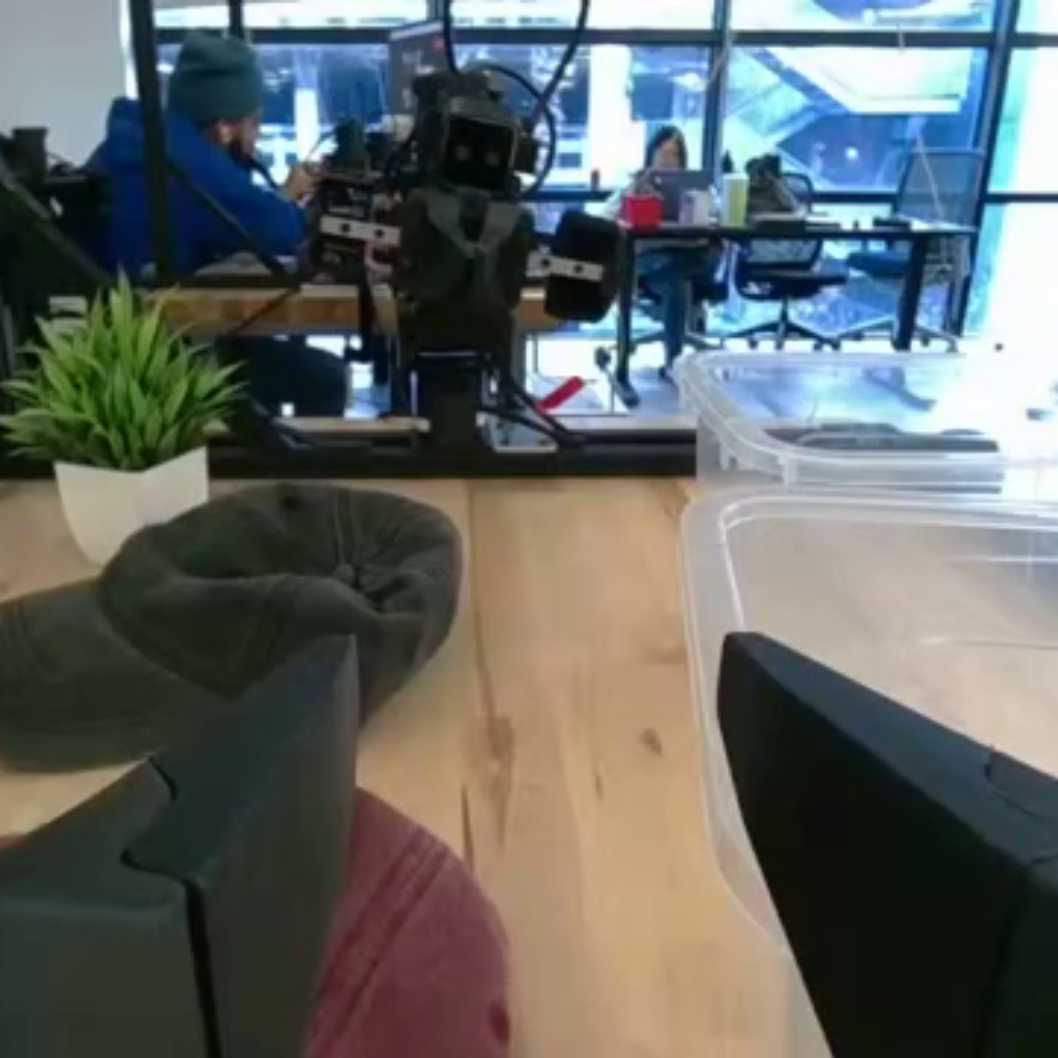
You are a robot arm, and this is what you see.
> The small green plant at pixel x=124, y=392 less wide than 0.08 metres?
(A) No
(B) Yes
(A)
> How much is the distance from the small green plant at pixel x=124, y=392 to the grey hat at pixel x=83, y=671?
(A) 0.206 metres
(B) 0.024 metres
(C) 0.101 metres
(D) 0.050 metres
(A)
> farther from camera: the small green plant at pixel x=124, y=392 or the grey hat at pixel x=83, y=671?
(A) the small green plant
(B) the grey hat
(A)
